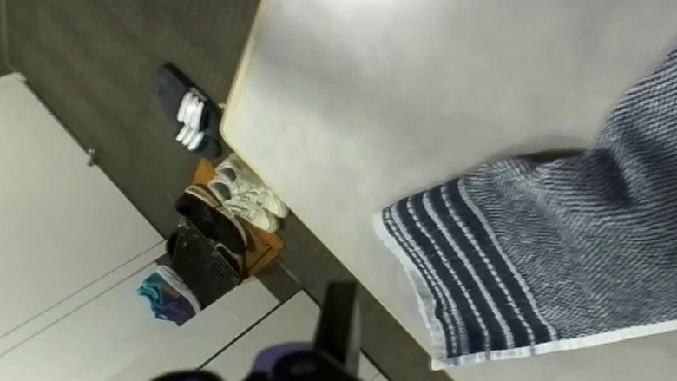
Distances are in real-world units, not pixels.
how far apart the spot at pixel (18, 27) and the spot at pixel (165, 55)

They're about 1036 millimetres apart.

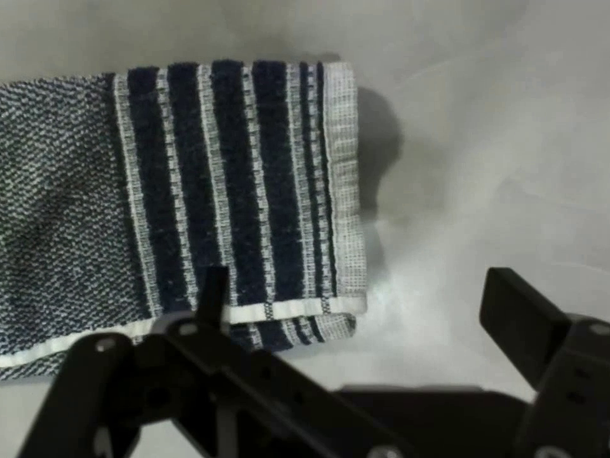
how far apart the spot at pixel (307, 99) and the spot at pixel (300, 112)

They're about 6 millimetres apart.

